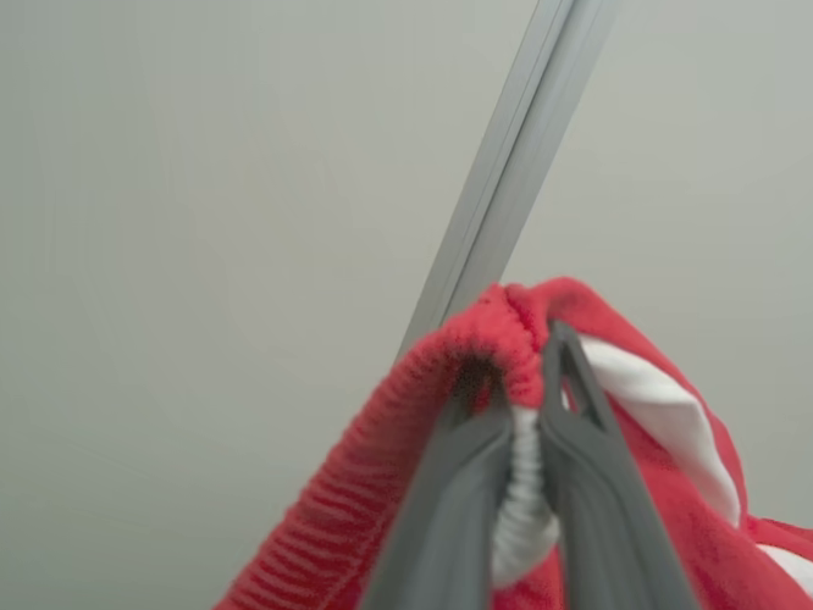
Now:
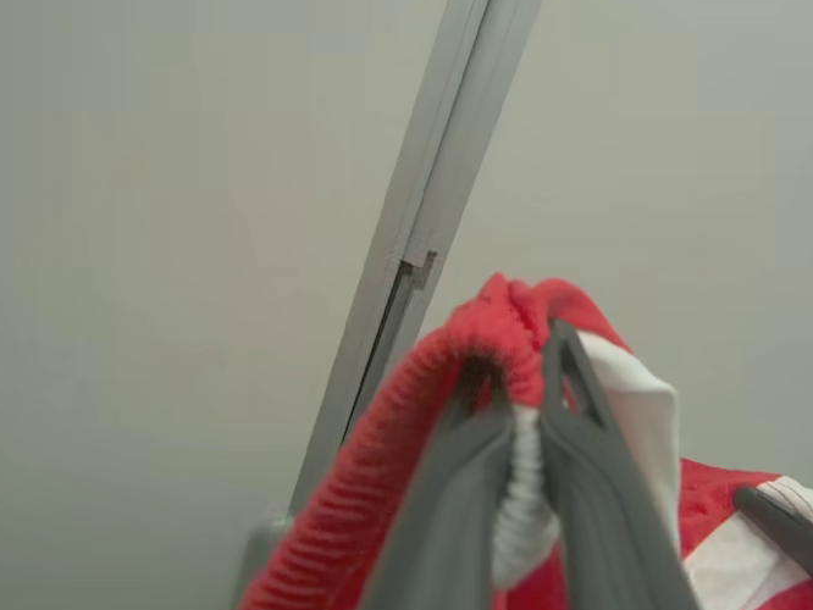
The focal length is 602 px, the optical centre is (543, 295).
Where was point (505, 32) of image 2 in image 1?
[517, 224]
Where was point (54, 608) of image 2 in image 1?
out of view
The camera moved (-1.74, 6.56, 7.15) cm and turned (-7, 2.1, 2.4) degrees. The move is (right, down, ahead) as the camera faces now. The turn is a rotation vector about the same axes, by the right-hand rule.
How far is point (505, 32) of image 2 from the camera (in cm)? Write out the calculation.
In image 1: (517, 224)
Lens distortion: small
Without the rotation = (517, 224) rotated by (7, -2.1, -2.4) degrees = (489, 149)
Parallax in y = 149 - 32 = 117 px
Pixels from centre = 149 - 295 = -146 px
Depth = (focal length · move down - pixels from centre · move ahead) / parallax = (602 · 6.56 - (-146) · 7.15) / 117 = (3949.12 - (-1043.9)) / 117 = 4993.02 / 117 = 42.7 cm
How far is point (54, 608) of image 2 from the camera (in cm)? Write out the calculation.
In image 1: out of view, so can't triangulate
Depth by eye ≈ 45.8 cm
